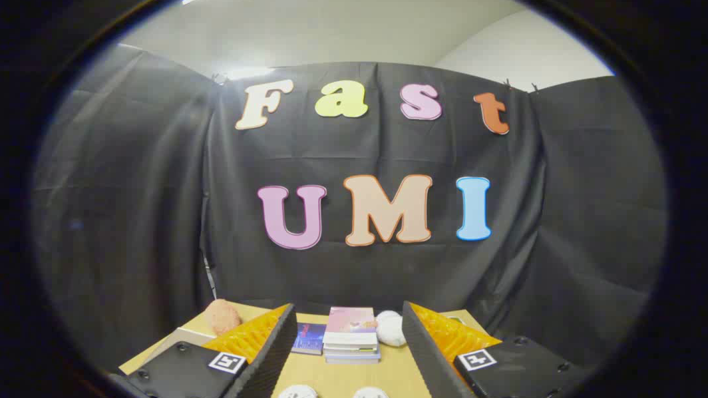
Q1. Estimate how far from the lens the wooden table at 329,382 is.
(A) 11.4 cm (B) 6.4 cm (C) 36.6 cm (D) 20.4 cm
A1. (C)

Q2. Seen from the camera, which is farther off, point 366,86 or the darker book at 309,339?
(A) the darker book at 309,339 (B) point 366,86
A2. (B)

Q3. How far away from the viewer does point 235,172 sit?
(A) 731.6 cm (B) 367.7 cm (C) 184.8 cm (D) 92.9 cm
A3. (D)

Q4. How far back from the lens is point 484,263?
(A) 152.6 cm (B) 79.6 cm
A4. (B)

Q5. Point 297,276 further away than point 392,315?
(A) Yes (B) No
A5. (A)

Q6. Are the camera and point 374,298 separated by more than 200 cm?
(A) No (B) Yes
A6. (A)

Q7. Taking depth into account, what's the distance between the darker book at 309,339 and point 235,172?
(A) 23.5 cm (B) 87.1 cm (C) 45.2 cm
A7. (B)

